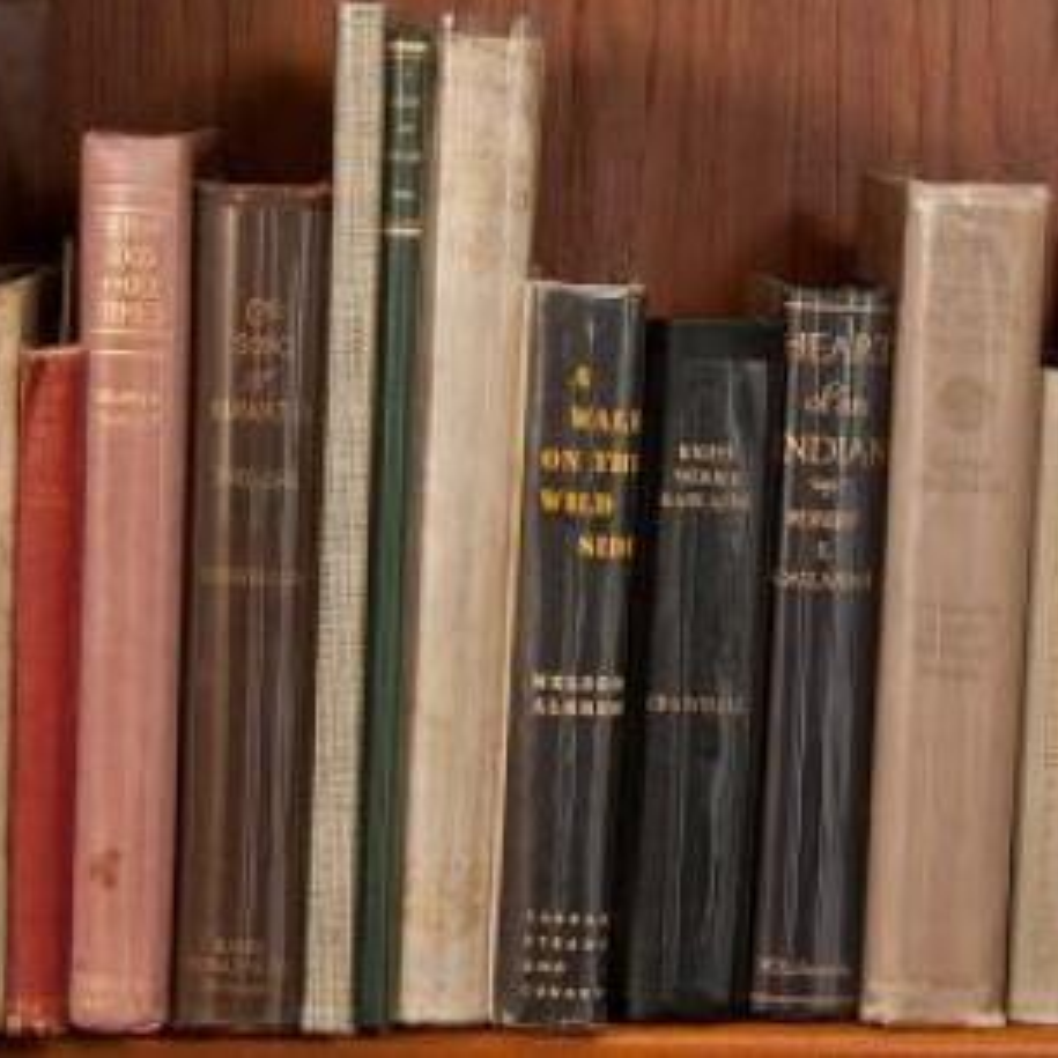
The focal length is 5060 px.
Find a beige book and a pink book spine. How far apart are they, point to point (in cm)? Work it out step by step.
Beige book: pixel (466, 522), depth ~ 127.5 cm
Pink book spine: pixel (133, 570), depth ~ 127.0 cm
Difference in the image plane ~ 8.4 cm
Depth difference = 127.5 - 127.0 = 0.5 cm
Straight-line distance = sqrt(difference in the image plane**2 + depth difference**2) = sqrt(8.4**2 + 0.5**2) = 8.4 cm
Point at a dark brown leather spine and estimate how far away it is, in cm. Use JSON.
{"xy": [251, 608], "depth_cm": 127.5}
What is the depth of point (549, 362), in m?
1.270
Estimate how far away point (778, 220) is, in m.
1.418
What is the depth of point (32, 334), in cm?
128.4
